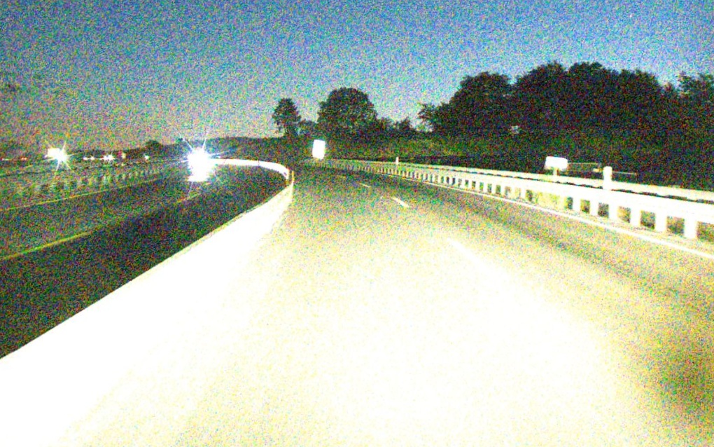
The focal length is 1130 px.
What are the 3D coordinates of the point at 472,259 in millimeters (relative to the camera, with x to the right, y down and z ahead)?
(1628, 486, 15956)

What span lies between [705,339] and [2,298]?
22.4 ft

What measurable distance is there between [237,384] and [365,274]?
668 centimetres

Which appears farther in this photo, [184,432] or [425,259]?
[425,259]

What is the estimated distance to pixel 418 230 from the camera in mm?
21672

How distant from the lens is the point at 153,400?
7002 mm

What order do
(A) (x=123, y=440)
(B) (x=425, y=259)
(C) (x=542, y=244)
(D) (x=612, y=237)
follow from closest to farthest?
(A) (x=123, y=440)
(B) (x=425, y=259)
(C) (x=542, y=244)
(D) (x=612, y=237)

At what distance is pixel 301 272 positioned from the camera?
14.0m

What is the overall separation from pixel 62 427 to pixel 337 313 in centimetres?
502

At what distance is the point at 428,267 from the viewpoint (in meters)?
14.8

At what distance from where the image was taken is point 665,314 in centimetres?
1064

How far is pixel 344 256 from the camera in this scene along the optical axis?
16.1m

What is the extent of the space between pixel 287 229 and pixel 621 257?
7.32 meters

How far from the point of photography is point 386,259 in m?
15.8

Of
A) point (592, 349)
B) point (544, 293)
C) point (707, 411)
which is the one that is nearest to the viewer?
point (707, 411)

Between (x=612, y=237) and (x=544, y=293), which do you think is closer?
(x=544, y=293)

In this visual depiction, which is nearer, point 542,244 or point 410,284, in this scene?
point 410,284

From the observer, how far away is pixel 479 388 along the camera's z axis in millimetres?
7327

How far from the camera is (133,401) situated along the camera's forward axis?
7006 mm

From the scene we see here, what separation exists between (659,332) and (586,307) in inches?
65.8

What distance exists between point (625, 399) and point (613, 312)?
3795 mm

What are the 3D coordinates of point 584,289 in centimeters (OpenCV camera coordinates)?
(256, 71, 1264)

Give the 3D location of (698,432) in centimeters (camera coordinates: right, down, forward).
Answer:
(186, 108, 617)
